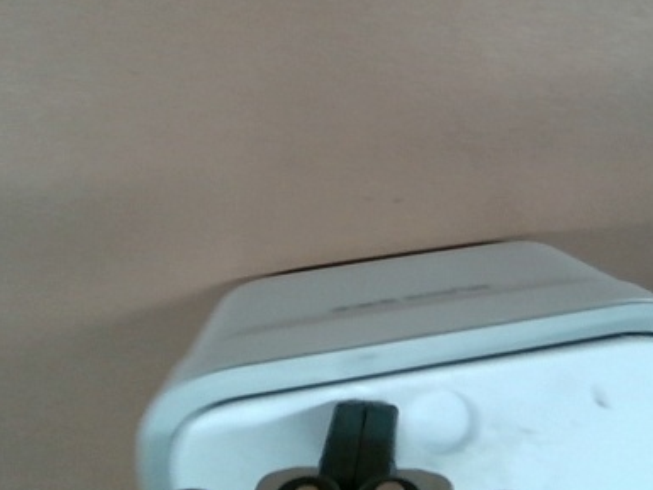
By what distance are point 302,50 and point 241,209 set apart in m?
0.07

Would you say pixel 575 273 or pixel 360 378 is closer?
pixel 360 378

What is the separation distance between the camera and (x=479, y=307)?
0.18m

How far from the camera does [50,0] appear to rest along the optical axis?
252mm

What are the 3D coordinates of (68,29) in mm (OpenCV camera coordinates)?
(-95, -80, 254)

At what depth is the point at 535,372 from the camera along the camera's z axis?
0.530 ft

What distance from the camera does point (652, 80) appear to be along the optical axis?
0.849 feet

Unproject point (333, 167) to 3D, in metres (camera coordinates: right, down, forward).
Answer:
(0.003, -0.031, 0.265)

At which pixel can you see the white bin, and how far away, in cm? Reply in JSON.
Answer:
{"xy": [621, 436], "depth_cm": 16.4}

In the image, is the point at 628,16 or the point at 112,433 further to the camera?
the point at 112,433

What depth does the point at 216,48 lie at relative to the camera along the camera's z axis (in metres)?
0.26

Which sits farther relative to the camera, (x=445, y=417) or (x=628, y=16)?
(x=628, y=16)

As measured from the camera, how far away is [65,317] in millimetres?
277

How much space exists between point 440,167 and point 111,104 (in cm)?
13.0

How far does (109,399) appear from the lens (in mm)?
284

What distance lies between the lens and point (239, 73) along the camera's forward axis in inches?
10.15

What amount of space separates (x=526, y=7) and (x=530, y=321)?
0.15 metres

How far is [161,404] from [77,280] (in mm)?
129
